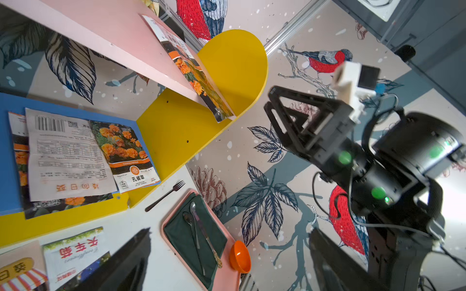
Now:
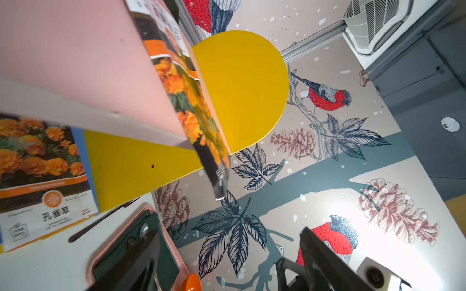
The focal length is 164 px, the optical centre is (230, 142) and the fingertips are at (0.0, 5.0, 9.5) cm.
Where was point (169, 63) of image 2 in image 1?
[181, 60]
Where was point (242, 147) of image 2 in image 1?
[243, 109]
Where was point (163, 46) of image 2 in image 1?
[177, 53]
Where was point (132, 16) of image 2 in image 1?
[160, 42]
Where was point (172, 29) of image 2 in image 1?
[180, 45]
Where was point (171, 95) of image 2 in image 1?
[185, 74]
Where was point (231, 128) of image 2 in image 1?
[231, 98]
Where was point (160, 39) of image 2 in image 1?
[174, 50]
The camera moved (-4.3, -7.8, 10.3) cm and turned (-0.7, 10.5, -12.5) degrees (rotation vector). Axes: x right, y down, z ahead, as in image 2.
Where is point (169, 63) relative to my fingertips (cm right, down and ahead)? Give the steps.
In image 1: (181, 60)
Lens distortion: small, but non-square pixels can throw off triangulation
Depth by eye ≈ 11.3 cm
Right of the camera ≈ -4.2 cm
Down from the camera ≈ -5.1 cm
From the fingertips = (right, down, depth) - fingertips = (-4.2, -5.1, 11.3) - (0.0, 5.0, 9.5) = (-4.2, -10.1, 1.8) cm
Between the fingers? no
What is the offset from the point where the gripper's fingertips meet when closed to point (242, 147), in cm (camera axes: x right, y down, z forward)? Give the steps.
In image 1: (243, 109)
Lens distortion: small, but non-square pixels can throw off triangulation
Depth by eye ≈ 26.1 cm
Right of the camera = (x - centre x) * depth / focal length = (242 - 230) * 26.1 / 164 = 1.9 cm
Down from the camera = (y - centre y) * depth / focal length = (147 - 142) * 26.1 / 164 = 0.8 cm
From the fingertips = (right, down, depth) - fingertips = (1.9, 0.8, 26.1) - (0.0, 5.0, 9.5) = (1.9, -4.2, 16.6) cm
Between the fingers? no
